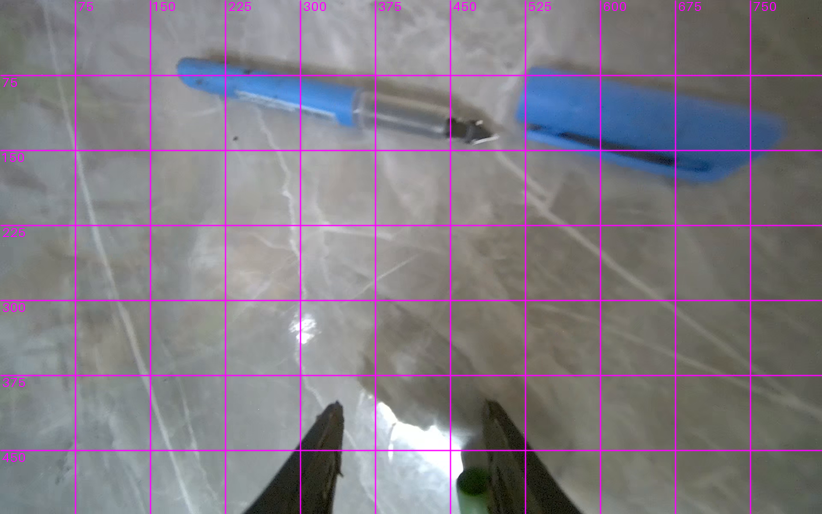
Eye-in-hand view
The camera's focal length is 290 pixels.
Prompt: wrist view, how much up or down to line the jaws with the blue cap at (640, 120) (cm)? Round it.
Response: up 8

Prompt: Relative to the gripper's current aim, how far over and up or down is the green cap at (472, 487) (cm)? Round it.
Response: right 2 and down 2

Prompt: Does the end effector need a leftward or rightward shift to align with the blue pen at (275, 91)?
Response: left

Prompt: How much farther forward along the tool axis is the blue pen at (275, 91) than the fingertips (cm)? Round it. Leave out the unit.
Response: 5

